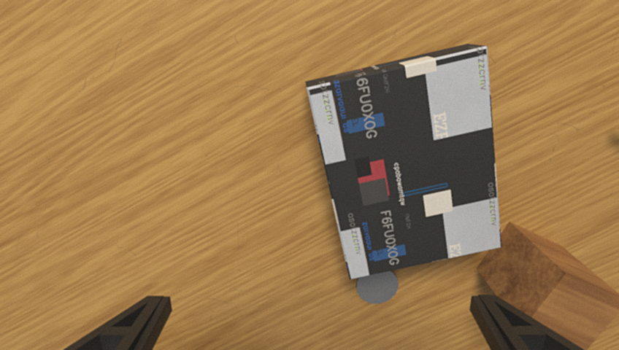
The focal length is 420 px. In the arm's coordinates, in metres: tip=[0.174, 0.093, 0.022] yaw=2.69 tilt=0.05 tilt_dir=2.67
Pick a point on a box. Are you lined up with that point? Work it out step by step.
Box: pixel (410, 159)
Going straight down, the gripper lands at: (306, 167)
Offset right in the picture ≈ 0.046 m
Offset up in the picture ≈ 0.010 m
Picture right, in the arm's axes = (cos(yaw), sin(yaw)) = (cos(2.69), sin(2.69)) = (-0.900, 0.436)
Picture up, in the arm's axes = (-sin(yaw), cos(yaw)) = (-0.436, -0.900)
Move = offset right × picture right + offset up × picture up = 0.046 × (-0.900, 0.436) + 0.010 × (-0.436, -0.900) = (-0.046, 0.011) m
Target = tip + move = (0.174, 0.093) + (-0.046, 0.011) = (0.128, 0.104) m
Length of the move = √((-0.046)² + 0.011²) = 0.047 m
Lined up (within 0.02 m)? 0.047 ≥ 0.02, so no
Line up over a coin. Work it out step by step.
Coin: pixel (377, 287)
Going straight down, the gripper lands at: (306, 167)
Offset right in the picture ≈ 0.038 m
Offset up in the picture ≈ -0.072 m
Picture right, in the arm's axes = (cos(yaw), sin(yaw)) = (cos(2.69), sin(2.69)) = (-0.900, 0.436)
Picture up, in the arm's axes = (-sin(yaw), cos(yaw)) = (-0.436, -0.900)
Move = offset right × picture right + offset up × picture up = 0.038 × (-0.900, 0.436) + (-0.072) × (-0.436, -0.900) = (-0.003, 0.081) m
Target = tip + move = (0.174, 0.093) + (-0.003, 0.081) = (0.171, 0.174) m
Length of the move = √((-0.003)² + 0.081²) = 0.081 m
Lined up before the move (within 0.02 m)? 0.081 ≥ 0.02, so no
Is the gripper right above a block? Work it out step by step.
Block: pixel (550, 285)
Going straight down, the gripper lands at: (306, 167)
Offset right in the picture ≈ 0.105 m
Offset up in the picture ≈ -0.042 m
Picture right, in the arm's axes = (cos(yaw), sin(yaw)) = (cos(2.69), sin(2.69)) = (-0.900, 0.436)
Picture up, in the arm's axes = (-sin(yaw), cos(yaw)) = (-0.436, -0.900)
Move = offset right × picture right + offset up × picture up = 0.105 × (-0.900, 0.436) + (-0.042) × (-0.436, -0.900) = (-0.076, 0.084) m
Target = tip + move = (0.174, 0.093) + (-0.076, 0.084) = (0.098, 0.177) m
Length of the move = √((-0.076)² + 0.084²) = 0.113 m
Lined up (within 0.02 m)? 0.113 ≥ 0.02, so no
